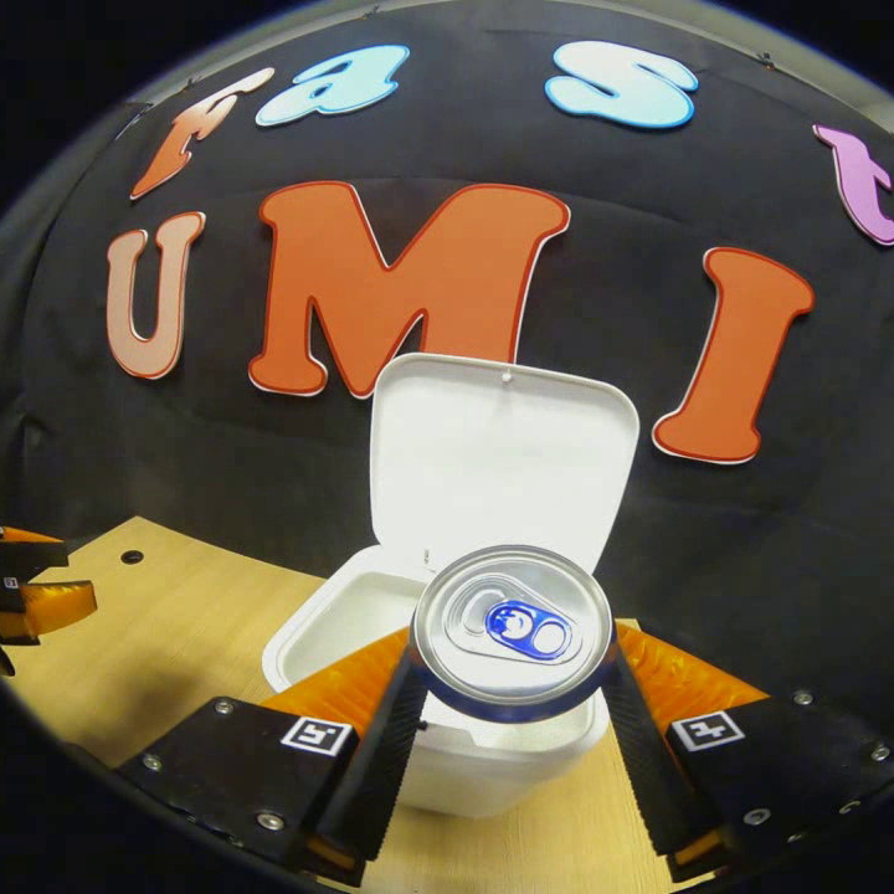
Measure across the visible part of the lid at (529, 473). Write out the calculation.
Actual span ≈ 18.8 cm
Edges: (370, 454), (625, 485)
Apparent span = √((625 − 370)² + (485 − 454)²) = 257 px
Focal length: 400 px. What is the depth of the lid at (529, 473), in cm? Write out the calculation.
Distance = focal length × actual span / apparent span = 400 × 18.8 / 257 = 29.3 cm
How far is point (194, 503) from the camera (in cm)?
55.8
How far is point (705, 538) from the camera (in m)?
0.502
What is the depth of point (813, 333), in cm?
34.5
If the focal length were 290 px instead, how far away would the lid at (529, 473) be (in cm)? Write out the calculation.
Distance = focal length × actual span / apparent span = 290 × 18.8 / 257 = 21.2 cm
